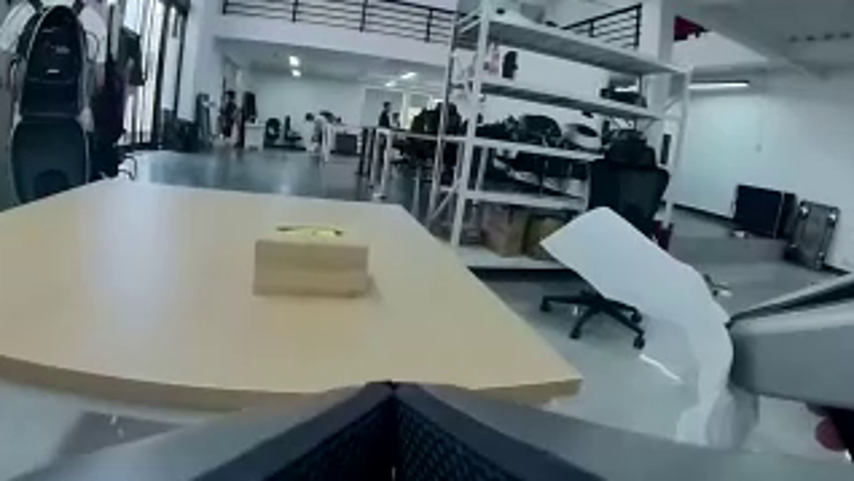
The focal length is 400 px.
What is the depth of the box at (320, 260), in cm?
55.7
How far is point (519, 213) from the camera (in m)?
2.747
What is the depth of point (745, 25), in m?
3.327
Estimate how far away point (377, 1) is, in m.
5.039
